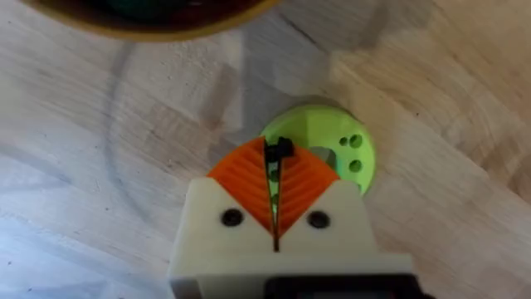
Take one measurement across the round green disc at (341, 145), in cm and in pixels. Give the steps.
Actual size ≈ 7.6 cm
Endpoints: (282, 113), (375, 164)
Apparent size = √((375 − 282)² + (164 − 113)²) = 106 px
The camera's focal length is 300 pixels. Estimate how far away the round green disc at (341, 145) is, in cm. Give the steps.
Distance = focal length × actual size ÷ apparent size = 300 × 7.6 ÷ 106 = 21.5 cm
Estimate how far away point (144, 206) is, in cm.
23.1
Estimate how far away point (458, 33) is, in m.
0.212
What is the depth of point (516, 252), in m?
0.276
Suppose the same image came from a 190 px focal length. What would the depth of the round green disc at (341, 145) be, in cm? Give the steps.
Distance = focal length × actual size ÷ apparent size = 190 × 7.6 ÷ 106 = 13.6 cm
